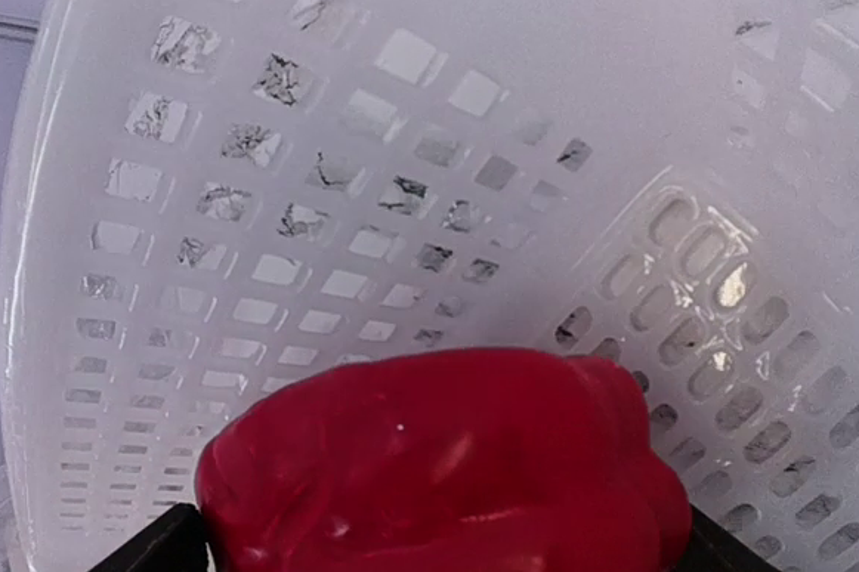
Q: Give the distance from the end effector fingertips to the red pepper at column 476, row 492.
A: The fingertips are 4.0 cm from the red pepper at column 476, row 492.
